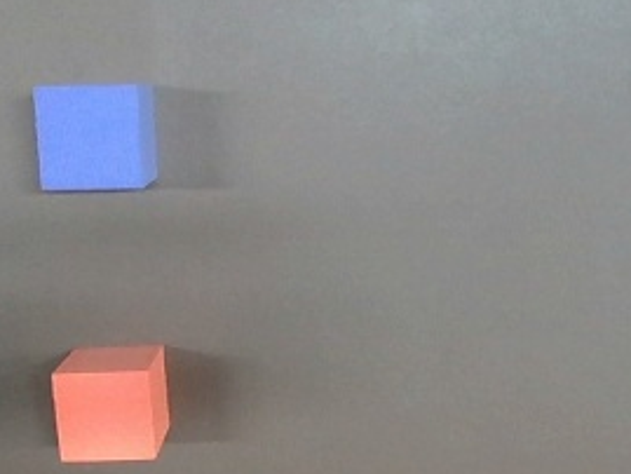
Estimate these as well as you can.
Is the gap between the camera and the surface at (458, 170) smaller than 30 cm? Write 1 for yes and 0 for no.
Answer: 0
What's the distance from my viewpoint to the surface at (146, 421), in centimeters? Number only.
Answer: 56.6
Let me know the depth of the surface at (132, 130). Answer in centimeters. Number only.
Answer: 53.4
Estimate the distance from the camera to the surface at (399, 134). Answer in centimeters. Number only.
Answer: 59.3
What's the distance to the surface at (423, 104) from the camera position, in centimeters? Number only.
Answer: 59.0
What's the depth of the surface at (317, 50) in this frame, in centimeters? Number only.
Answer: 58.4
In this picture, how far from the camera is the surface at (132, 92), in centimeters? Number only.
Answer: 53.0
